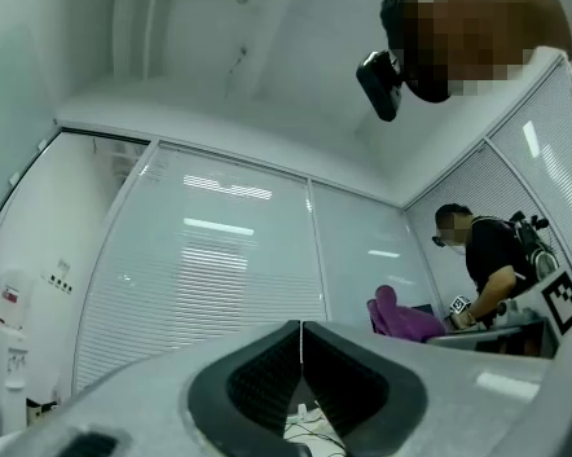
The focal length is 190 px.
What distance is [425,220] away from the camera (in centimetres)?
184.6

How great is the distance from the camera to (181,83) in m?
1.821

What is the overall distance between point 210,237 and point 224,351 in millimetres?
1107

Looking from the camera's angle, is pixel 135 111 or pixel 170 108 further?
pixel 170 108

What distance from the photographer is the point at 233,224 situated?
3.939 feet

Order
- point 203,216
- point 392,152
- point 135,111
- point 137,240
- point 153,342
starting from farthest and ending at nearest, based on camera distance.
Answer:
point 392,152, point 135,111, point 203,216, point 137,240, point 153,342

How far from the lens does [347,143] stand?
2.509 m

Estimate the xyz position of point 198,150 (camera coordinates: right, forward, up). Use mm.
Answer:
(-680, 1396, 597)

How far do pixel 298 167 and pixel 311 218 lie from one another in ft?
1.838

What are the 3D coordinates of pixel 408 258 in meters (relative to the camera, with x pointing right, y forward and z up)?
(1.181, 1.673, -0.293)

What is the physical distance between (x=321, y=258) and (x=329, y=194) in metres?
0.695

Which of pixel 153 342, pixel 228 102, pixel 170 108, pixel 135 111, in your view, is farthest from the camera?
pixel 228 102

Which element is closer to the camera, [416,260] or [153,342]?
[153,342]

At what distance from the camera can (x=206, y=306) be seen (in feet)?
2.905

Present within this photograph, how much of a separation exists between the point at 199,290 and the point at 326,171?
1577 mm

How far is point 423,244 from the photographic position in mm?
1824

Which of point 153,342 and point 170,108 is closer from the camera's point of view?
point 153,342

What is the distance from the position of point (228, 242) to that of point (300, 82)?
229.3 cm

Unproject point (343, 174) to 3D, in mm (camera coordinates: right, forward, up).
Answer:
(621, 2015, 594)

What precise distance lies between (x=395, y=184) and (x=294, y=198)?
163.1 cm

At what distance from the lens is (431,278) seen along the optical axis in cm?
163.4

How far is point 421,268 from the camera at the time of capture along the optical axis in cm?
167.2

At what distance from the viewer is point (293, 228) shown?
1.356m
